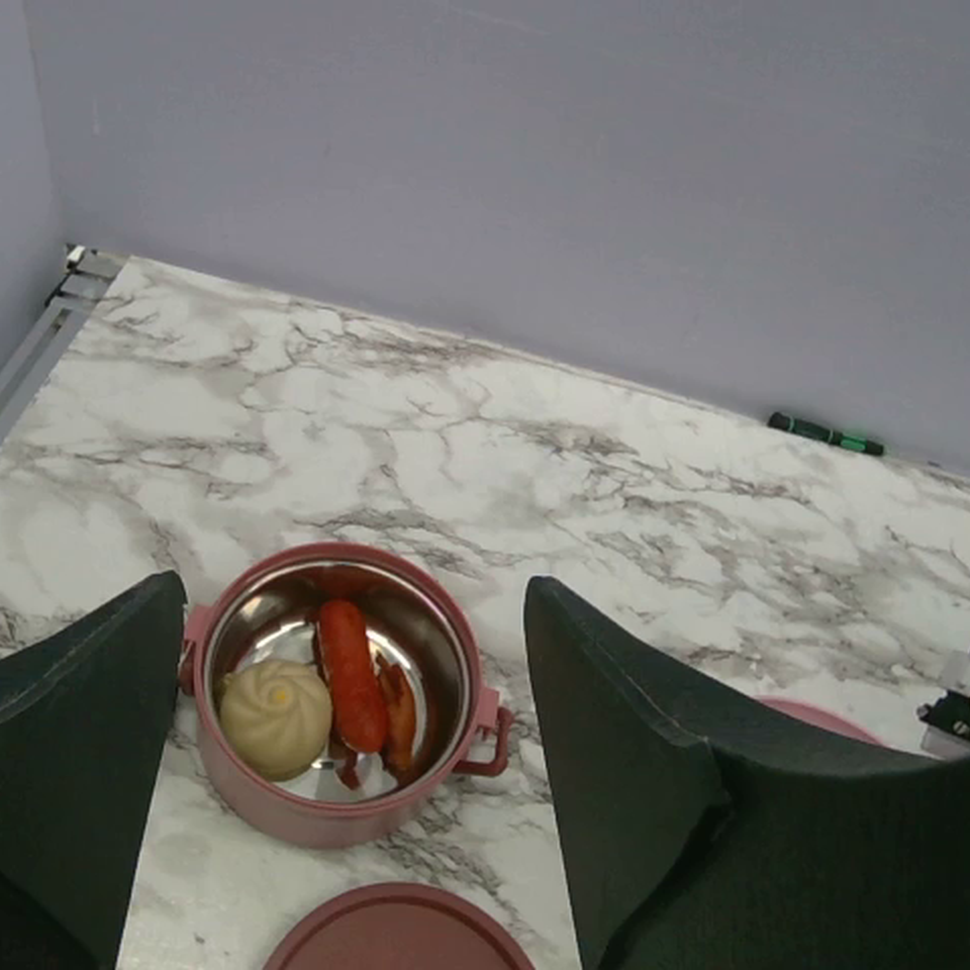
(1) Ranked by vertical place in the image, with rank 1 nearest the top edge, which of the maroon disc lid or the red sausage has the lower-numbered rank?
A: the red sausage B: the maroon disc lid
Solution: A
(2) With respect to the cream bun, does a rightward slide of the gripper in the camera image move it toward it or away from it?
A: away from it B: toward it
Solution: A
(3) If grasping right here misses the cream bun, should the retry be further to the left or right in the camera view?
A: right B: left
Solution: B
